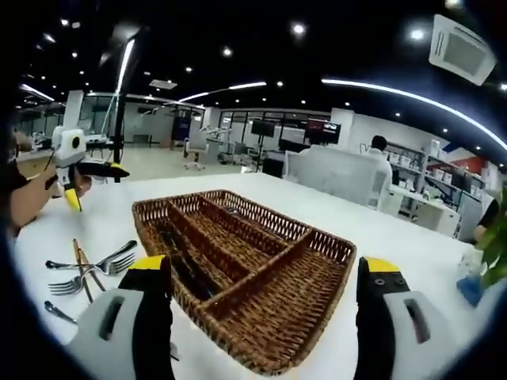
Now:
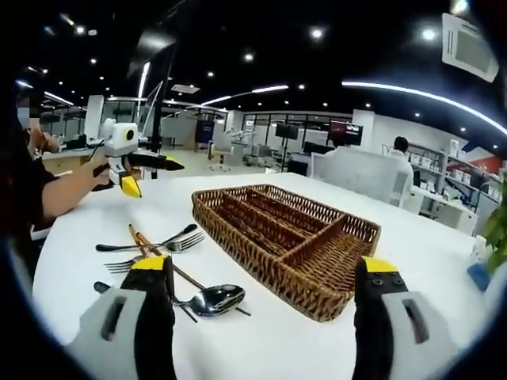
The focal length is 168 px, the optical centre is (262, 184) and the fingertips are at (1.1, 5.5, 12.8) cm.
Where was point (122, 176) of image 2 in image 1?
[66, 189]
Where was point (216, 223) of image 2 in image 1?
[147, 244]
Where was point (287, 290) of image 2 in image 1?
[221, 338]
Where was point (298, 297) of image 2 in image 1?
[233, 348]
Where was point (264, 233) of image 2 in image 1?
[208, 255]
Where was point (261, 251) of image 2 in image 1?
[183, 291]
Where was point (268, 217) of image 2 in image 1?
[210, 236]
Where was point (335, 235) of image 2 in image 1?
[298, 256]
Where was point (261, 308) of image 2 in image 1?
[192, 352]
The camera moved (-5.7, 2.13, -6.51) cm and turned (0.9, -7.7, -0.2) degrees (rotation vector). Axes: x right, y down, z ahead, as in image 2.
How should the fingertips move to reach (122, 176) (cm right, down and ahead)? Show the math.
Match in image 1: (66, 189)
Lens distortion: too large to triangulate
Estimated depth ≈ 20.6 cm
Right of the camera ≈ -23.2 cm
Down from the camera ≈ -1.3 cm
Offset = (right, down, depth) - fingertips = (-23.2, -1.3, 20.6) - (1.1, 5.5, 12.8) = (-24.3, -6.8, 7.8) cm
Would the fingertips close on that exact spot? no
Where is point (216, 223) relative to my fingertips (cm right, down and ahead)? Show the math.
Match in image 1: (147, 244)
Lens distortion: too large to triangulate
Estimated depth ≈ 26.4 cm
Right of the camera ≈ -7.5 cm
Down from the camera ≈ 6.4 cm
Offset = (right, down, depth) - fingertips = (-7.5, 6.4, 26.4) - (1.1, 5.5, 12.8) = (-8.6, 0.9, 13.6) cm
Would the fingertips close on that exact spot? no
